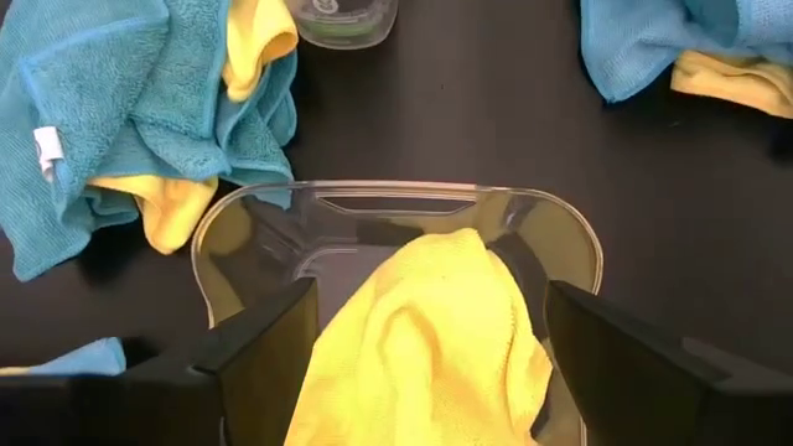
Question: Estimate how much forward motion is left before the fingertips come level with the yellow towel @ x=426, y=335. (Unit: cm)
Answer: 6.6 cm from the fingertips.

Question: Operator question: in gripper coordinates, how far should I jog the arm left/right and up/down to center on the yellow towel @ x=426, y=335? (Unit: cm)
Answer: You'd move 0.3 cm right and 6.0 cm down.

